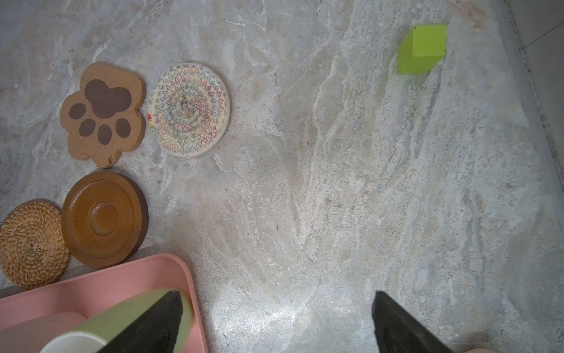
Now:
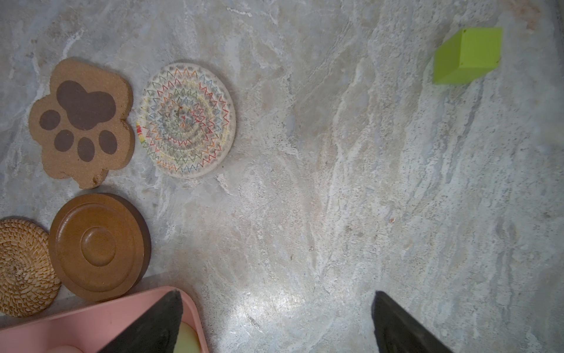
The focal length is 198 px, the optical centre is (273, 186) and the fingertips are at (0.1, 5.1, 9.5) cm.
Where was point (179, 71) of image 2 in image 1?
[184, 69]
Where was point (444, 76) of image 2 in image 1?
[403, 66]
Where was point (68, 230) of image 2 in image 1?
[80, 203]
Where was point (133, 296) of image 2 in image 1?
[131, 263]
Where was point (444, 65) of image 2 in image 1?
[403, 57]
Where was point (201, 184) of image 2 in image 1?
[199, 163]
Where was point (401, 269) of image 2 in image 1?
[378, 238]
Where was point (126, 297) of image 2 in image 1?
[123, 264]
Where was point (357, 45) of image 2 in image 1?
[332, 45]
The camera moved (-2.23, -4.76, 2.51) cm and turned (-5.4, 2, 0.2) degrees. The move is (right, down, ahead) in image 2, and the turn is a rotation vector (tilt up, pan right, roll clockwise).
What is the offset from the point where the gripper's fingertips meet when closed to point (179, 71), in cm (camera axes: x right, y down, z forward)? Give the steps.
Match in image 1: (184, 69)
Lens distortion: small, but non-square pixels can throw off triangulation
Estimated depth ≈ 20.5 cm
Right of the camera ≈ -9.7 cm
Down from the camera ≈ -11.1 cm
From the fingertips = (right, down, depth) − fingertips = (-9.7, -11.1, 20.5) − (0.1, 5.1, 9.5) = (-9.8, -16.2, 11.0) cm
If I closed now, would that point be between the fingertips? no
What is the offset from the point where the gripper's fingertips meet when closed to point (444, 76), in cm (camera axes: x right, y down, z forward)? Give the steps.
Match in image 1: (403, 66)
Lens distortion: small
With the camera's turn undone = (403, 66) rotated by (5.4, -2, -0.2) degrees = (401, 42)
Disparity in x = 401 − 444 = -43 px
Pixels from centre = 401 − 273 = 128 px
Depth = (focal length × move right − pixels from centre × move ahead) / disparity = (198 × (-2.23) − 128 × 2.51) / (-43) = (-441.54 − 321.28) / (-43) = -762.82 / (-43) = 17.7 cm
Right of the camera ≈ 15.3 cm
Down from the camera ≈ -9.2 cm
From the fingertips = (right, down, depth) − fingertips = (15.3, -9.2, 17.7) − (0.1, 5.1, 9.5) = (15.2, -14.3, 8.2) cm
If I closed now, would that point be between the fingertips? no
